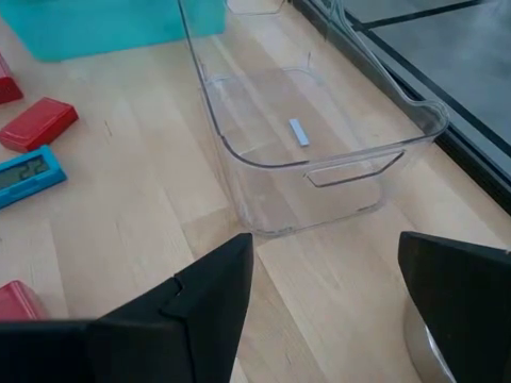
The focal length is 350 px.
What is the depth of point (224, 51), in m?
0.457
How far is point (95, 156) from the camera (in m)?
0.330
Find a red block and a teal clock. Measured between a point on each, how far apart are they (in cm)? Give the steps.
Red block: at (36, 121), depth: about 32.7 cm
Teal clock: at (15, 177), depth: about 29.3 cm
Difference in the image plane: about 5.5 cm
Depth difference = 32.7 - 29.3 = 3.4 cm
Total distance = sqrt(difference in the image plane^2 + depth difference^2) = sqrt(5.5^2 + 3.4^2) = 6.5 cm
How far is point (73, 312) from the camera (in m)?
0.246
